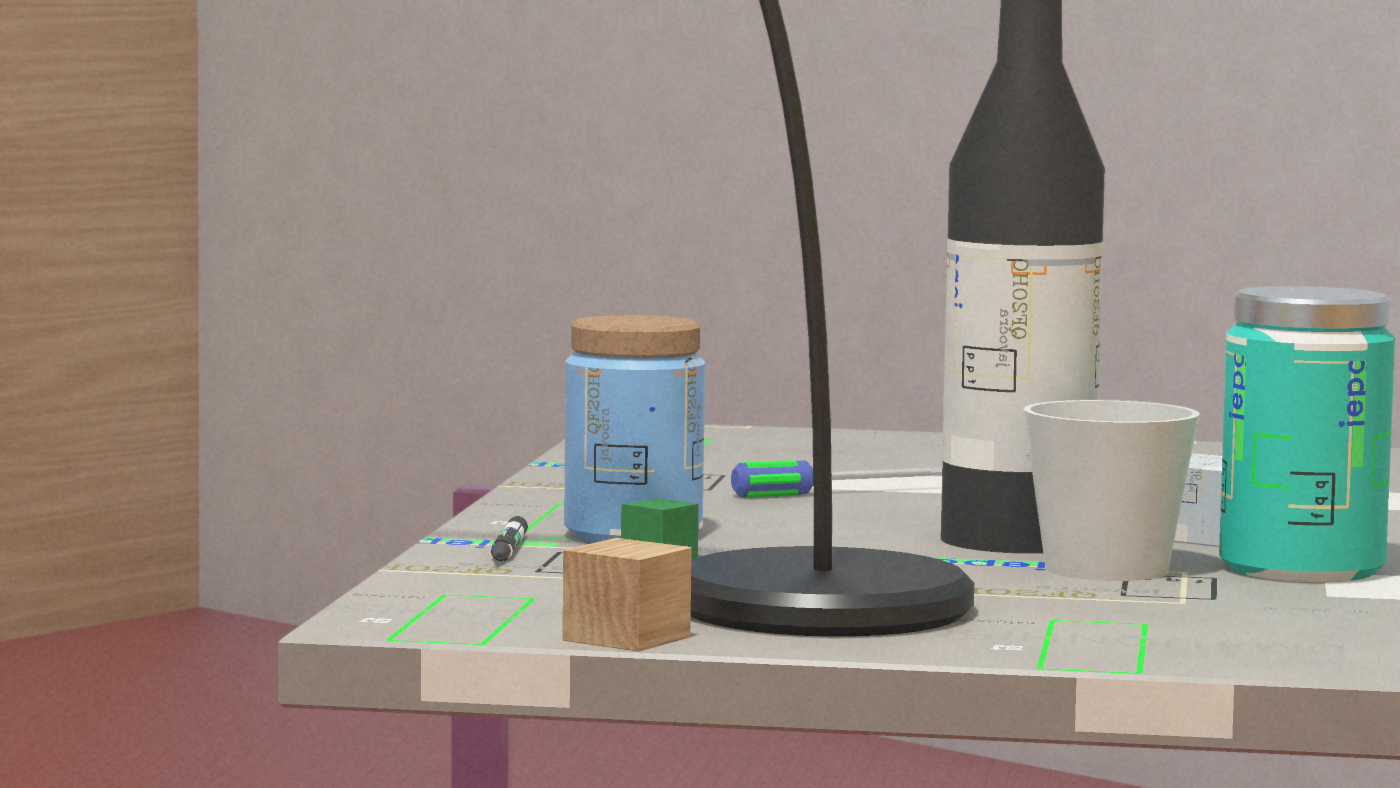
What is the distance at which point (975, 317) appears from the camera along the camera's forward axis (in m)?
1.692

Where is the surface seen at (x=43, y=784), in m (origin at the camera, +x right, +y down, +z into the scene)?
(-0.799, 0.475, 4.247)

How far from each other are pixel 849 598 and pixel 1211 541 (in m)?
0.313

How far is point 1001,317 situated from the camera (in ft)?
5.527

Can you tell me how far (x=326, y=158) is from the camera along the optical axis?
16.919ft

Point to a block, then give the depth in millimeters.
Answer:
[626, 594], 1441 millimeters

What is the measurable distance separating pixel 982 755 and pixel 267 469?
1355mm

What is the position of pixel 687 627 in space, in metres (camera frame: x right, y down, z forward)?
(-0.005, 0.098, 1.470)

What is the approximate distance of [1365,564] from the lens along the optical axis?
5.346 feet

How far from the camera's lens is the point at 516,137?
4.907 metres

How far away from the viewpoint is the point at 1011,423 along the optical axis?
1.689 metres

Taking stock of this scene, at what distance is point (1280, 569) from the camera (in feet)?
5.331

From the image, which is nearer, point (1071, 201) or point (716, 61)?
point (1071, 201)

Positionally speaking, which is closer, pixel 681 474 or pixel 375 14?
pixel 681 474

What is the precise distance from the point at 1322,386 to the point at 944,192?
2.839 m

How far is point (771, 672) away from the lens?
1429 mm

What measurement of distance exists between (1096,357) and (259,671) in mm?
3357

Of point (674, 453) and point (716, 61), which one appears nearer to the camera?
point (674, 453)
